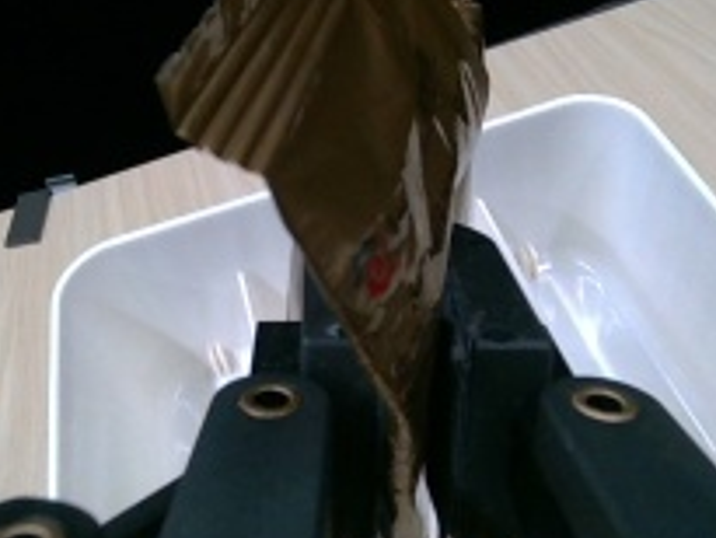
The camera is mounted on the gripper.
How far is the spot at pixel (8,473) away from the spot at pixel (434,386) in centimeters? Format: JSON
=> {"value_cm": 32.0}
Quick one: depth of the spot at pixel (172,288) in centimeters? Format: JSON
=> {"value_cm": 31.7}
From where this photo was taken, how far away is the spot at pixel (26,431) in centimeters? Format: JSON
=> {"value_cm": 35.7}
How far into the scene is the spot at pixel (148,333), counting from the camera in centimeters? Format: JSON
=> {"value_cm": 32.7}
Estimate depth: the spot at pixel (8,473). (in centimeters) Format: JSON
=> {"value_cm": 34.4}
